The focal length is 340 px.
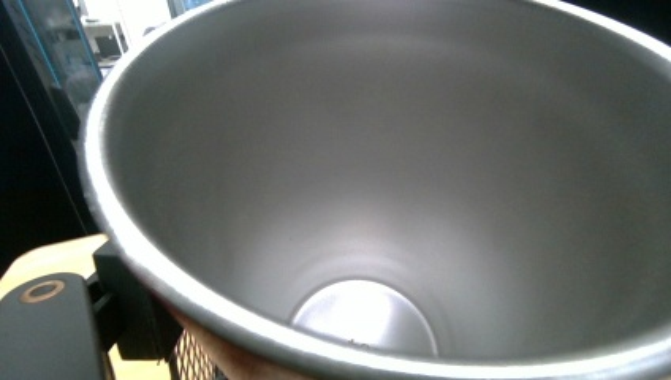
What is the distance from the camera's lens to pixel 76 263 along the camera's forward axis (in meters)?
0.401

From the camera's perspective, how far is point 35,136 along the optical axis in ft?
3.339

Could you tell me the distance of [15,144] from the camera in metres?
1.011

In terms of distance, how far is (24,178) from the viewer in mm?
1058

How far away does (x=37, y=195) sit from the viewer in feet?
3.580

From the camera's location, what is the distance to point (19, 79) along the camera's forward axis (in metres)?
0.955

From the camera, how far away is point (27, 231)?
1132mm

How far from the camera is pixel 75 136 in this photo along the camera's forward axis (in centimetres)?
115.9
